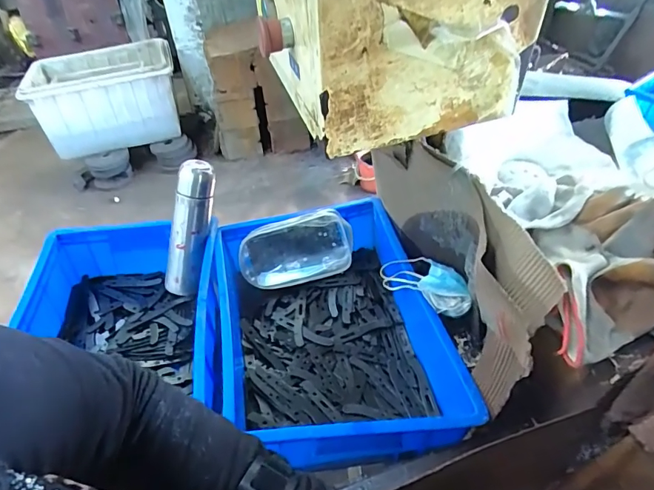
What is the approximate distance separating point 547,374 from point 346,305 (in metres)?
0.320

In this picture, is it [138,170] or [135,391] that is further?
[138,170]

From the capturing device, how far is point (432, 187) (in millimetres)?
589

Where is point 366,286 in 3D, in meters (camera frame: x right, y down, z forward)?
(0.066, 0.073, 0.762)

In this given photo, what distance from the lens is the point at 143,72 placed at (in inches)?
70.32

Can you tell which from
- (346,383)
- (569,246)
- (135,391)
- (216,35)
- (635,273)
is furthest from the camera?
(216,35)

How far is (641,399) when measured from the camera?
418mm

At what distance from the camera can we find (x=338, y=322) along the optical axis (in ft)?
2.354

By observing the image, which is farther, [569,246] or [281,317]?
[281,317]

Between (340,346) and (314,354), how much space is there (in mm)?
44

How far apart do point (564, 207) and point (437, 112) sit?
0.594 ft

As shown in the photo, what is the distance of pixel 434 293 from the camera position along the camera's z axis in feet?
2.009

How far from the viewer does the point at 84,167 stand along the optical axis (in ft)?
6.316

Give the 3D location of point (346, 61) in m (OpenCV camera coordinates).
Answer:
(0.014, -0.149, 0.354)

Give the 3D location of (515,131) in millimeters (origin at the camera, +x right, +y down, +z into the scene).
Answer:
(254, -154, 613)

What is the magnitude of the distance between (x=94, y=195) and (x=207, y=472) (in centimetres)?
202.5

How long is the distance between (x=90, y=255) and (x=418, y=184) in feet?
1.928

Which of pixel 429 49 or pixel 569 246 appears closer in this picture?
pixel 429 49

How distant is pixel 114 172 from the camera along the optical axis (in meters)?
1.898

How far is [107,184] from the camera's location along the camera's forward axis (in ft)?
6.365

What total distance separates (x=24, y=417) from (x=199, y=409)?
141 millimetres

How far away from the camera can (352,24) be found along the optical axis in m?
0.330

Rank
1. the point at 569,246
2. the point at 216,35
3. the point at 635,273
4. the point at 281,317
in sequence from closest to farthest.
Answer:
1. the point at 635,273
2. the point at 569,246
3. the point at 281,317
4. the point at 216,35
